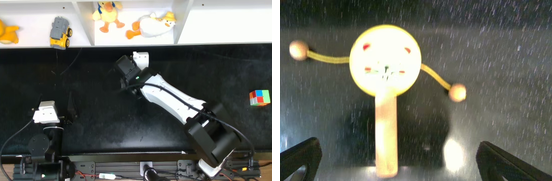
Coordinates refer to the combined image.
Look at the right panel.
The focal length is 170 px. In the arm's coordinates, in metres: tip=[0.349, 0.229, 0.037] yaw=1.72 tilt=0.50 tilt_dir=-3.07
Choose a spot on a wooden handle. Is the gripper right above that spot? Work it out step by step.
Wooden handle: at (386, 135)
Going straight down, the gripper lands at: (398, 136)
Error right in the picture ~ -0.008 m
Error up in the picture ~ 0.001 m
Picture right, in the arm's axes = (cos(yaw), sin(yaw)) = (cos(1.72), sin(1.72)) = (-0.149, 0.989)
Picture up, in the arm's axes = (-sin(yaw), cos(yaw)) = (-0.989, -0.149)
Move = error right * picture right + error up * picture up = -0.008 * (-0.149, 0.989) + 0.001 * (-0.989, -0.149) = (0.000, -0.008) m
New position = tip + move = (0.349, 0.229) + (0.000, -0.008) = (0.349, 0.221) m
Distance to move = sqrt(0.000**2 + (-0.008)**2) = 0.008 m
Lined up (within 0.02 m)? 0.008 < 0.02, so yes
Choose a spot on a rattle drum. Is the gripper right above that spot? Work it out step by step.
Rattle drum: at (385, 62)
Going straight down, the gripper lands at: (398, 136)
Error right in the picture ~ -0.011 m
Error up in the picture ~ 0.051 m
Picture right, in the arm's axes = (cos(yaw), sin(yaw)) = (cos(1.72), sin(1.72)) = (-0.149, 0.989)
Picture up, in the arm's axes = (-sin(yaw), cos(yaw)) = (-0.989, -0.149)
Move = error right * picture right + error up * picture up = -0.011 * (-0.149, 0.989) + 0.051 * (-0.989, -0.149) = (-0.049, -0.018) m
New position = tip + move = (0.349, 0.229) + (-0.049, -0.018) = (0.300, 0.211) m
Distance to move = sqrt((-0.049)**2 + (-0.018)**2) = 0.052 m
Lined up (within 0.02 m)? 0.052 >= 0.02, so no
